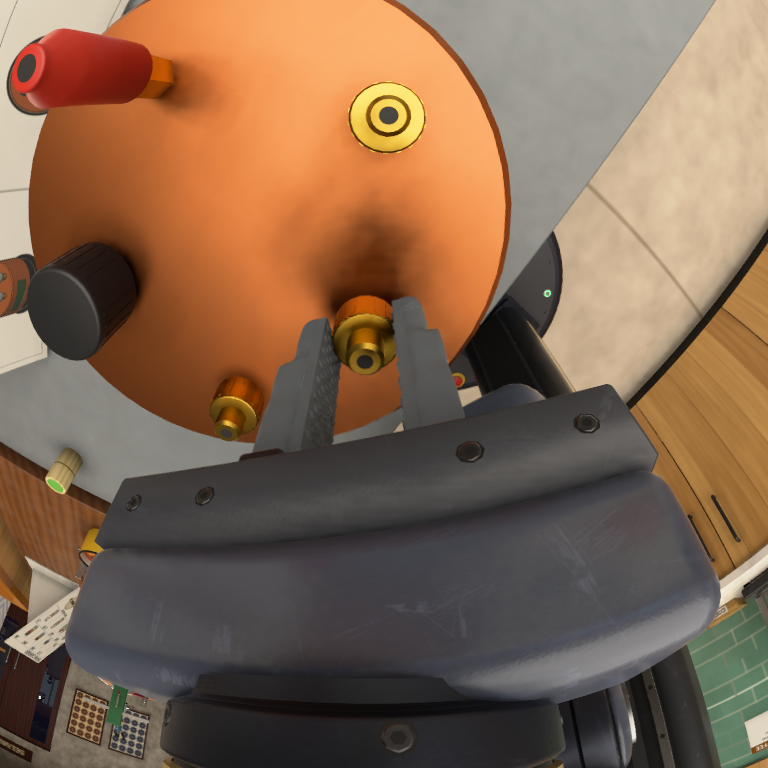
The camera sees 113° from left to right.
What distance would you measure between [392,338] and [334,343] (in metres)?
0.02

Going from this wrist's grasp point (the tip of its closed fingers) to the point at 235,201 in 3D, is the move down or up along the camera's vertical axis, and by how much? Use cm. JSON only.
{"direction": "up", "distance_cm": 5.2}

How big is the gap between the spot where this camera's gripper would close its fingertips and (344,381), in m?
0.04

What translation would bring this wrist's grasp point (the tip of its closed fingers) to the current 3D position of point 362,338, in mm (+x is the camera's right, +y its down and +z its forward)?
(0, 6, -18)

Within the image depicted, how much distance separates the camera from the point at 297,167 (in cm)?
13.1

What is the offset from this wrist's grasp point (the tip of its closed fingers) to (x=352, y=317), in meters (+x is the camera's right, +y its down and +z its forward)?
(-0.004, -0.002, -0.015)

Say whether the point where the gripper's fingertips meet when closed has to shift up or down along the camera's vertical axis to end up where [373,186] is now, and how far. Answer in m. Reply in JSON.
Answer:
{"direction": "up", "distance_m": 0.055}

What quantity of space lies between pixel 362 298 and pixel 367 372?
0.102 ft

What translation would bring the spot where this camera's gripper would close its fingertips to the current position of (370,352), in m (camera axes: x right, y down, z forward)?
(0.003, 0.011, -0.020)

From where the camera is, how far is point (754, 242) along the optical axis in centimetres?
96.1

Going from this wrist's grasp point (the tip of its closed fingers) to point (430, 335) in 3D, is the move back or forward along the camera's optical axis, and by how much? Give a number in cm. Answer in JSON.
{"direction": "back", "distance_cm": 3.7}

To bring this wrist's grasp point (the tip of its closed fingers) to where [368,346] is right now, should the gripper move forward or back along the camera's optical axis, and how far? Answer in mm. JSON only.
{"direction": "back", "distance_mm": 21}

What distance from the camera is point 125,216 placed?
0.444ft

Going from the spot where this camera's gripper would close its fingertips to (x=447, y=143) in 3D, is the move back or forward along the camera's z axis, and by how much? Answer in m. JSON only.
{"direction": "back", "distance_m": 0.027}

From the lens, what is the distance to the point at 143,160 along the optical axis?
0.400ft

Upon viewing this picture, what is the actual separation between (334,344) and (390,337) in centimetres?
2.1

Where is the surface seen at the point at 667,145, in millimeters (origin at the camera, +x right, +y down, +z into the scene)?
(872, -733, 812)

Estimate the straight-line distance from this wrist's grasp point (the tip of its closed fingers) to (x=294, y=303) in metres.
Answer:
0.04

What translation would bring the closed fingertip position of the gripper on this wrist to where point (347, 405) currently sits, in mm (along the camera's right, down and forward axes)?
(-12, 33, 48)

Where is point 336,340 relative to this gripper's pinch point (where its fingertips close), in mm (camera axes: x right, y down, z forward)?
(-10, 5, -9)
